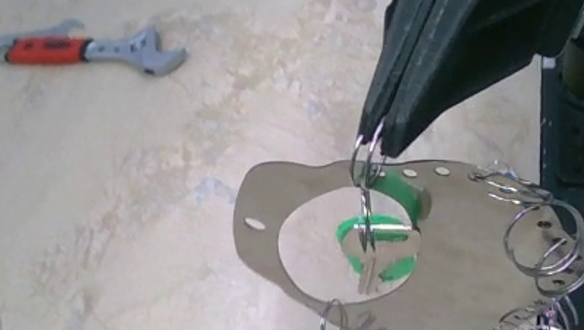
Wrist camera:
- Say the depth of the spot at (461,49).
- 0.172m
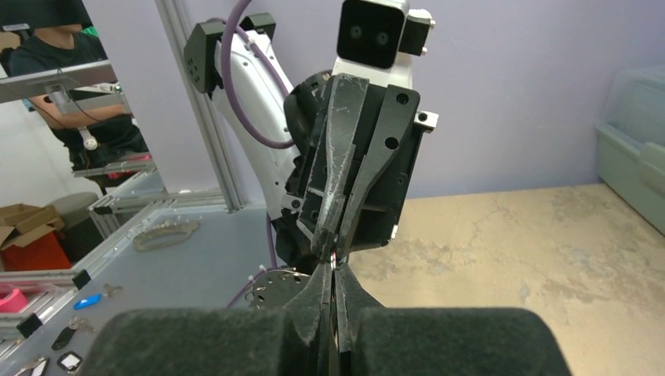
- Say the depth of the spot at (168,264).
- 0.670m
